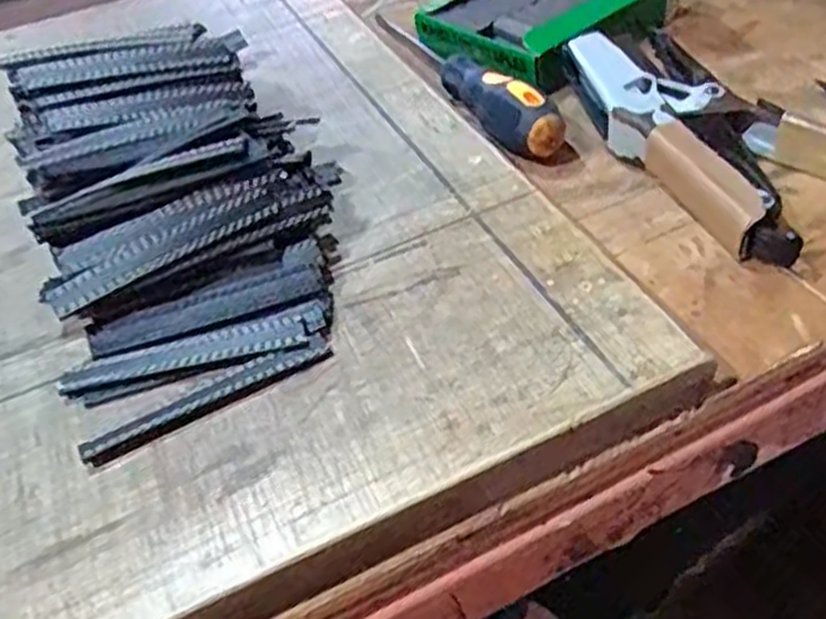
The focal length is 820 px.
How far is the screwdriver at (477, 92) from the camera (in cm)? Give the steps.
Edges: (377, 12), (553, 162)
Actual span across the view: about 14.0 cm
Span in pixels = sqrt((553 - 377)^2 + (162 - 12)^2) = 231 px
Distance from the camera = focal length * actual span / span in pixels = 820 * 14.0 / 231 = 49.7 cm
